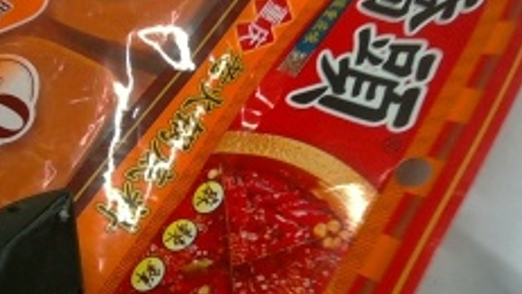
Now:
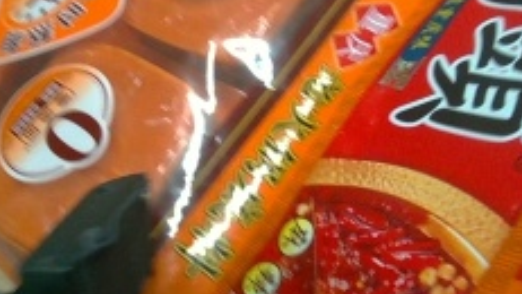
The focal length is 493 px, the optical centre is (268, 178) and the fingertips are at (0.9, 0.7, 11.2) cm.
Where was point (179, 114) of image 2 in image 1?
[99, 94]
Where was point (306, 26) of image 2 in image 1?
[212, 17]
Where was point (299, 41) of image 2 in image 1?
[206, 30]
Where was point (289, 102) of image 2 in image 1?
[199, 81]
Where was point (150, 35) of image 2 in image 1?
[73, 27]
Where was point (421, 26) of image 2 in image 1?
[311, 22]
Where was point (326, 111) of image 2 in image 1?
[231, 89]
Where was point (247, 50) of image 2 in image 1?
[160, 39]
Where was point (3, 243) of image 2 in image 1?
out of view
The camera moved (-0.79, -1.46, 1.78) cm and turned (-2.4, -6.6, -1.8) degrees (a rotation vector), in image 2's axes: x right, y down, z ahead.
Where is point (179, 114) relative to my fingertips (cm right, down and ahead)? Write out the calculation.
In image 1: (99, 94)
Lens distortion: small
Corrected for the turn = (99, 94) rotated by (2.4, 6.6, 1.8) degrees = (162, 71)
Shift in y = 71 - 114 = -43 px
Pixels from centre = 71 - 178 = -107 px
Depth = (focal length * move down - pixels from centre * move ahead) / shift = (493 * (-1.46) - (-107) * 1.78) / (-43) = (-719.78 - (-190.46)) / (-43) = -529.32 / (-43) = 12.3 cm
Right of the camera = (x - centre x) * depth / focal length = (179 - 268) * 12.3 / 493 = -2.2 cm
Down from the camera = (y - centre y) * depth / focal length = (114 - 178) * 12.3 / 493 = -1.6 cm
From the fingertips = (right, down, depth) - fingertips = (-2.2, -1.6, 12.3) - (0.9, 0.7, 11.2) = (-3.1, -2.3, 1.1) cm
Between the fingers? no
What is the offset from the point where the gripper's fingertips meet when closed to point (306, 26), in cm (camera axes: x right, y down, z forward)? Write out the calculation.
In image 1: (212, 17)
Lens distortion: small
Corrected for the turn = (212, 17) rotated by (2.4, 6.6, 1.8) degrees = (274, -6)
Shift in x = 274 - 306 = -32 px
Pixels from centre = 274 - 268 = 6 px
Depth = (focal length * move right - pixels from centre * move ahead) / shift = (493 * (-0.79) - 6 * 1.78) / (-32) = (-389.47 - 10.68) / (-32) = -400.15 / (-32) = 12.5 cm
Right of the camera = (x - centre x) * depth / focal length = (306 - 268) * 12.5 / 493 = 1.0 cm
Down from the camera = (y - centre y) * depth / focal length = (26 - 178) * 12.5 / 493 = -3.9 cm
From the fingertips = (right, down, depth) - fingertips = (1.0, -3.9, 12.5) - (0.9, 0.7, 11.2) = (0.1, -4.6, 1.3) cm
Between the fingers? no
